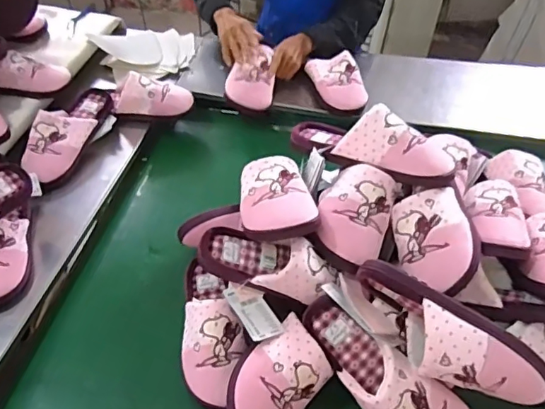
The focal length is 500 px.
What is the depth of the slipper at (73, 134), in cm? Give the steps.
Edges: (108, 91), (31, 178)
Real span across the view ≈ 22.8 cm
Apparent span = √((108 − 31)² + (178 − 91)²) = 116 px
Distance = focal length × real span ÷ apparent span = 500 × 22.8 ÷ 116 = 98.3 cm
